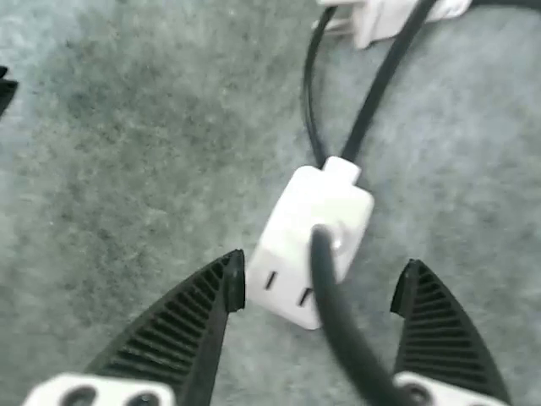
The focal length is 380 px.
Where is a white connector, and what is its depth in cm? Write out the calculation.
Location: (325, 198)
Edge pixels: (275, 313), (347, 161)
Size in pixels = √((347 − 275)² + (313 − 161)²) = 168 px
True size ≈ 5.6 cm
Distance = focal length × true size / size in pixels = 380 × 5.6 / 168 = 12.7 cm
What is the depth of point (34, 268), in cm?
14.9
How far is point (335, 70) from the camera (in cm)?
14.4
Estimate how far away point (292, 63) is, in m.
0.145
